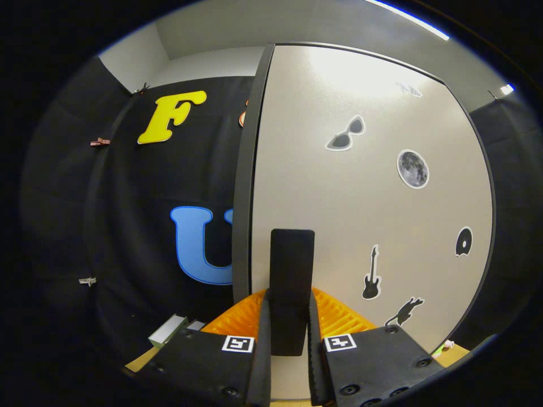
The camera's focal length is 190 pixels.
<question>how far between point [368, 173] and point [413, 232]
In m, please. Digits only.</question>
<answer>0.081</answer>
<question>Figure out whether point [325, 315] or point [368, 173] is nearer the camera.</question>
<answer>point [325, 315]</answer>
<question>I need to know: is point [413, 232] over 0.07 m from the camera?</question>
<answer>yep</answer>
<question>How far do you reckon point [379, 298] is from point [325, 315]? In m, please. Digits only.</question>
<answer>0.091</answer>
<question>What depth would a depth sensor at the camera report for point [379, 298]? In m, please. Digits only.</question>
<answer>0.132</answer>
<question>How far is point [337, 135] from where the picture was taken? In m, please. Digits only.</question>
<answer>0.156</answer>
